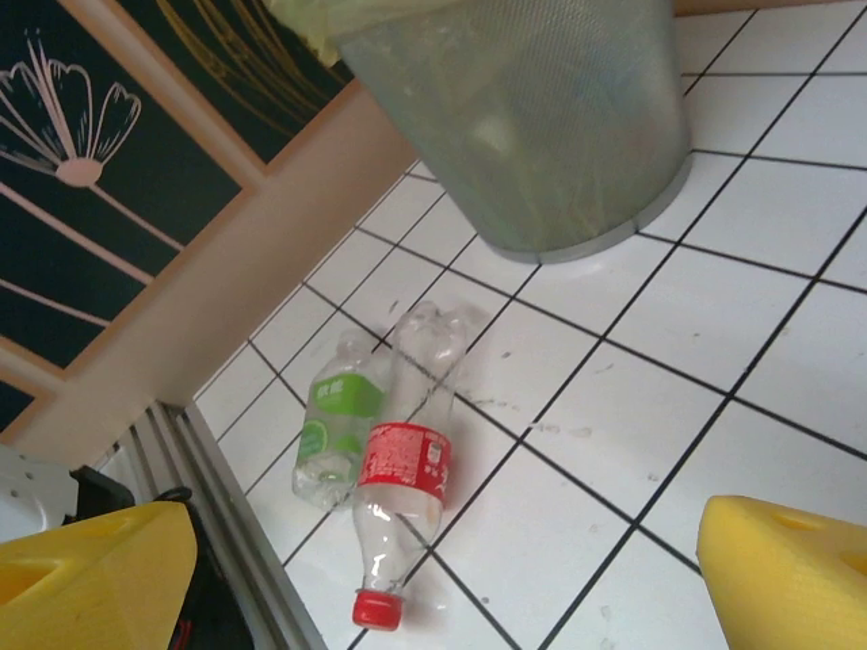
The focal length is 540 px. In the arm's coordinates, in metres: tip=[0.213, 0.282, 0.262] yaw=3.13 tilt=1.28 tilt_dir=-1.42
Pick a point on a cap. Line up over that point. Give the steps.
Cap: at (377, 610)
Going straight down, the gripper lands: below the image
Offset right in the image ≈ -0.160 m
Offset up in the image ≈ 0.064 m
Image right, in the arm's axes = (cos(yaw), sin(yaw)) = (cos(3.13), sin(3.13)) = (-1.000, 0.012)
Image up, in the arm's axes = (-sin(yaw), cos(yaw)) = (-0.012, -1.000)
Move = offset right × image right + offset up × image up = -0.160 × (-1.000, 0.012) + 0.064 × (-0.012, -1.000) = (0.159, -0.066) m
Target = tip + move = (0.213, 0.282) + (0.159, -0.066) = (0.372, 0.216) m
Length of the move = √(0.159² + (-0.066)²) = 0.172 m
Lined up already (within 0.02 m)? 0.172 ≥ 0.02, so no
